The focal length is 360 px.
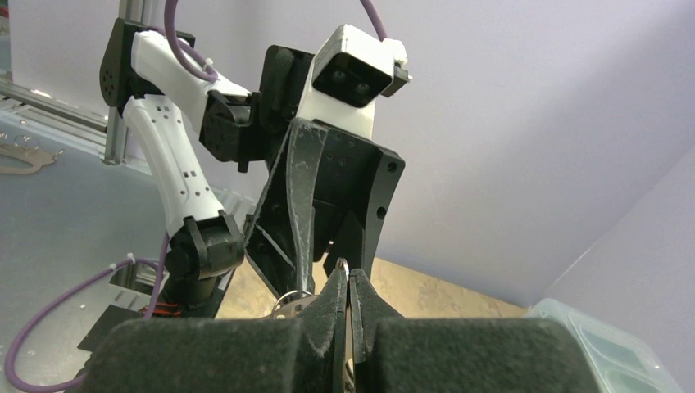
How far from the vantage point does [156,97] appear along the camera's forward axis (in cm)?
47.5

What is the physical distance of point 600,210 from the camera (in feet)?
2.581

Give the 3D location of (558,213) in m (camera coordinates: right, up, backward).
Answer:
(0.458, -0.027, -0.792)

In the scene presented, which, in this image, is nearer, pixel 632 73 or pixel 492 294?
pixel 632 73

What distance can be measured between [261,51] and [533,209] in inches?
25.53

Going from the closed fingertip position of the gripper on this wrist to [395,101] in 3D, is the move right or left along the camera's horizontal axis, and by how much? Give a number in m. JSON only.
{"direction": "right", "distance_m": 0.079}

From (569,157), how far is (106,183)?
2.940ft

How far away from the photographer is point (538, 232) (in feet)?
2.681

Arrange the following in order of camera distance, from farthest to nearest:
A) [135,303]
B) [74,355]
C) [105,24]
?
1. [105,24]
2. [135,303]
3. [74,355]

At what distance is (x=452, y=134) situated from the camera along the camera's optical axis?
27.60 inches

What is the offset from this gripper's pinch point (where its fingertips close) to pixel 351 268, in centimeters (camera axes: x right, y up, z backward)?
(0.0, -1.8, -8.3)

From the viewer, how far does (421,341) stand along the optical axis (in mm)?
32

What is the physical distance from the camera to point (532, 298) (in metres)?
0.919

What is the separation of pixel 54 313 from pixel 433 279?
689 mm

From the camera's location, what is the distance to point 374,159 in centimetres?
24.3

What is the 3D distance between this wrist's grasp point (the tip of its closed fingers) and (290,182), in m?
0.080

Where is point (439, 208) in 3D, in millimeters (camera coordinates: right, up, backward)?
(188, -16, -784)

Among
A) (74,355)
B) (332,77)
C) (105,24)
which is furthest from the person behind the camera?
(105,24)

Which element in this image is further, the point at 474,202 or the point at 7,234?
the point at 474,202

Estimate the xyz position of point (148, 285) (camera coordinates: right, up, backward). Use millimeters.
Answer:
(-296, -121, -509)

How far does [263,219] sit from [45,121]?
0.757 m

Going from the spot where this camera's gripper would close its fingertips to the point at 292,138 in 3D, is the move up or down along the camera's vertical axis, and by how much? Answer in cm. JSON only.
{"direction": "up", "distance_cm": 6.3}

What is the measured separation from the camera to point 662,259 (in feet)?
2.216

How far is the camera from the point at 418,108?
0.676 meters

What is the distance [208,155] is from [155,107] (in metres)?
0.280

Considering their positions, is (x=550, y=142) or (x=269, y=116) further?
(x=550, y=142)

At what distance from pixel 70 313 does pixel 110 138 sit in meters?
0.371
